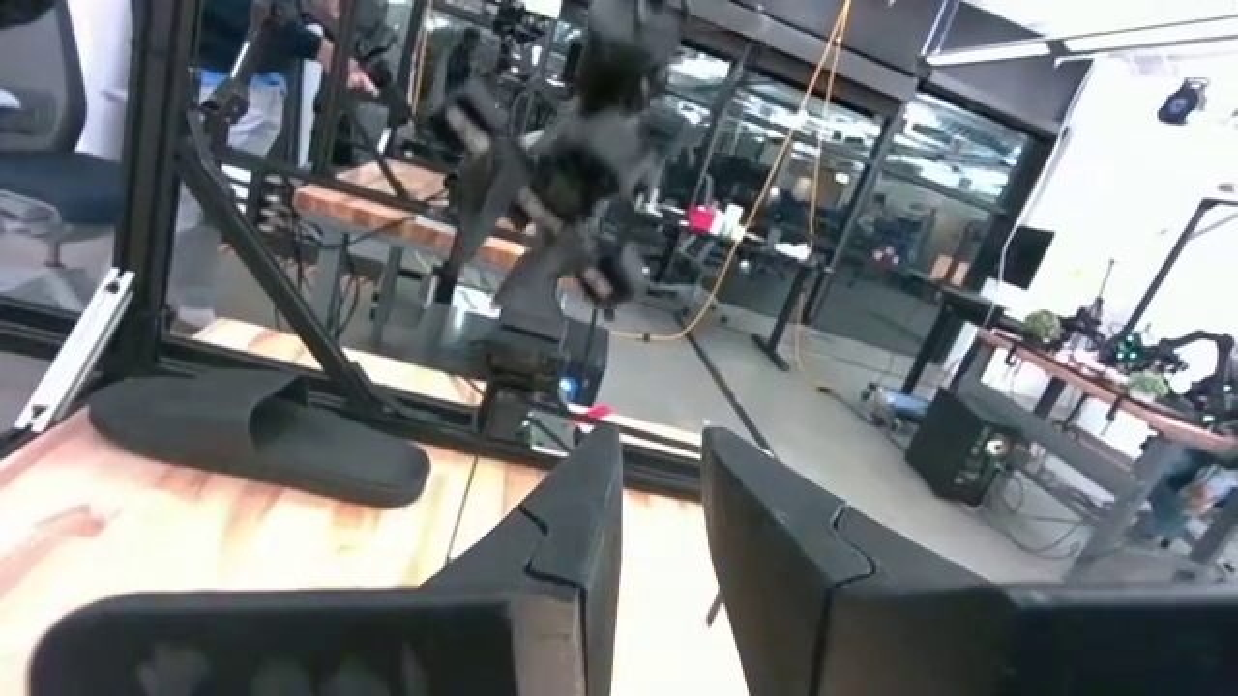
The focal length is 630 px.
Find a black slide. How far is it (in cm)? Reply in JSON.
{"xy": [225, 422], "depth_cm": 50.7}
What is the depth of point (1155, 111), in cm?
415.1
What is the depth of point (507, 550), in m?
0.064
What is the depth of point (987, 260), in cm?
425.1
